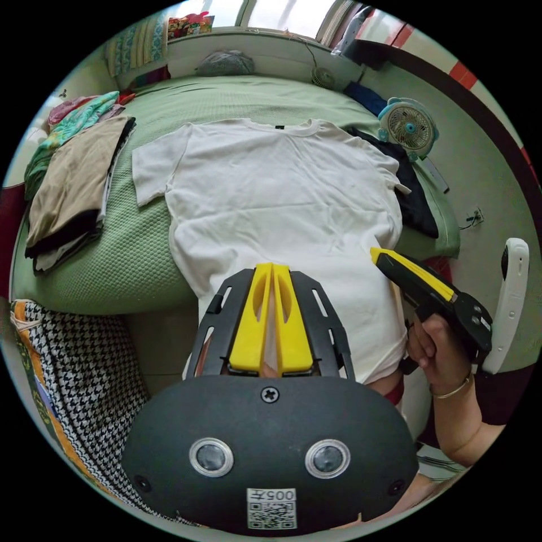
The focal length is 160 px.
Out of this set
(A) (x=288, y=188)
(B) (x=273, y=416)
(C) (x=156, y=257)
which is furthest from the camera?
(A) (x=288, y=188)

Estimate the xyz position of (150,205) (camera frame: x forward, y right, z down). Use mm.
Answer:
(175, -180, -103)

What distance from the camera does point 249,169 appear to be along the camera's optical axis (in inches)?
8.33

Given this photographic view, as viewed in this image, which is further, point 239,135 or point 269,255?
point 239,135

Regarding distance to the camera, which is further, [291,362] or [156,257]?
[156,257]

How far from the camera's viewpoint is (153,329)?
1.640ft

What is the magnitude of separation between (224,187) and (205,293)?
0.149 m

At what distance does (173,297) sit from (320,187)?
0.930 feet

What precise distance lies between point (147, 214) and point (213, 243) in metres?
0.117

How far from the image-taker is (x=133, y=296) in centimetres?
17.5

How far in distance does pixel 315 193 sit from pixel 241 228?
0.427ft

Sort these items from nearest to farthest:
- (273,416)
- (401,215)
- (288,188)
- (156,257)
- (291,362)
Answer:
1. (273,416)
2. (291,362)
3. (156,257)
4. (288,188)
5. (401,215)

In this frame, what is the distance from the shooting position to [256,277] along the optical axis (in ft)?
0.359

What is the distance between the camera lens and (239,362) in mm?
63

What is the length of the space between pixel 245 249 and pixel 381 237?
0.224m

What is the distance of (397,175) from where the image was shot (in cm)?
28.7

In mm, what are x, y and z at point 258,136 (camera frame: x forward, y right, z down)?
(226, -30, -262)

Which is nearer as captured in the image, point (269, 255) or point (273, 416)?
point (273, 416)

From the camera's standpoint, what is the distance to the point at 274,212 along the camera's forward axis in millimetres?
204

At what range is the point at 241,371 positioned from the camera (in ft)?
0.202

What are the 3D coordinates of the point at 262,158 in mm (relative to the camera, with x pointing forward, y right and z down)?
(220, -20, -196)

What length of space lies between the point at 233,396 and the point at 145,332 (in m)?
0.694

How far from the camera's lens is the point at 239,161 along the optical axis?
0.211 m
